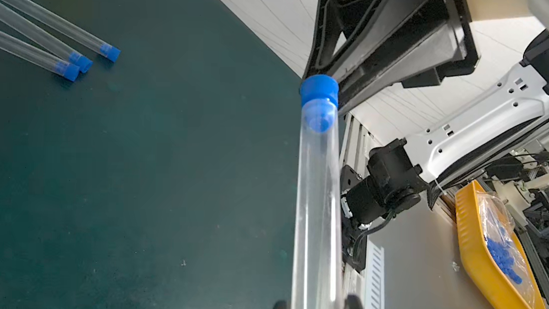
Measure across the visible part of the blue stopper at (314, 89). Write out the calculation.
Real span ≈ 1.8 cm
Opposite edges: (300, 89), (338, 91)
Apparent span = √((338 − 300)² + (91 − 89)²) = 38 px
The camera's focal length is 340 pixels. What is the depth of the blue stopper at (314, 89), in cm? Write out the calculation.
Depth = focal length × real span / apparent span = 340 × 1.8 / 38 = 16.1 cm
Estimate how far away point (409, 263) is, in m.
0.624
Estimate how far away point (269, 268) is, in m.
0.404
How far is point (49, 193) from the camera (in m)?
0.291
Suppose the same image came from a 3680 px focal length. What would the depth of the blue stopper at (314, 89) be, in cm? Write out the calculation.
Depth = focal length × real span / apparent span = 3680 × 1.8 / 38 = 174.3 cm
